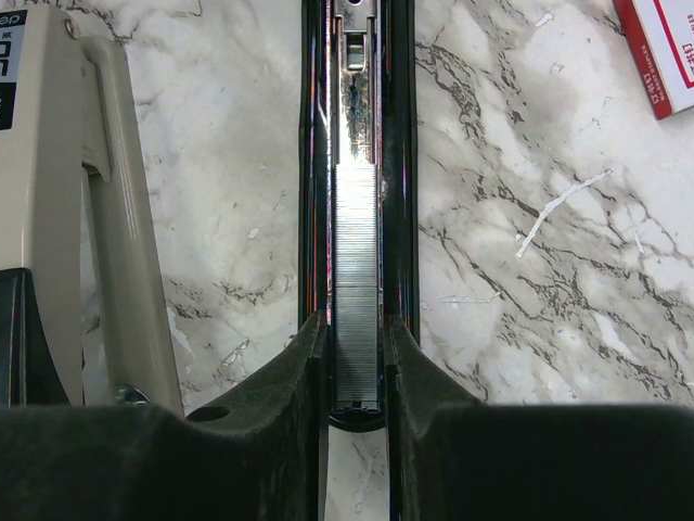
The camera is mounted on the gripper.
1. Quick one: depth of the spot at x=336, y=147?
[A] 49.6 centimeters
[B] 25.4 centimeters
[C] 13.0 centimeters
[C]
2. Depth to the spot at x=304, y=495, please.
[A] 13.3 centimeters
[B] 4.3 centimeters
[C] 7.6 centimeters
[C]
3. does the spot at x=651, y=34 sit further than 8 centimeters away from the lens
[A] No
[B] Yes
[B]
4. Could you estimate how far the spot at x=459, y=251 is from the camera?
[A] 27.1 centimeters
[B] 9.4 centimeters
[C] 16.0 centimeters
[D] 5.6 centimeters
[C]
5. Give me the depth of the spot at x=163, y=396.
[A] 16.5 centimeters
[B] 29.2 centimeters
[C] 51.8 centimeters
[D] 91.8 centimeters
[A]
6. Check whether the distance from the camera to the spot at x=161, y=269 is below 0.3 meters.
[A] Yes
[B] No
[A]
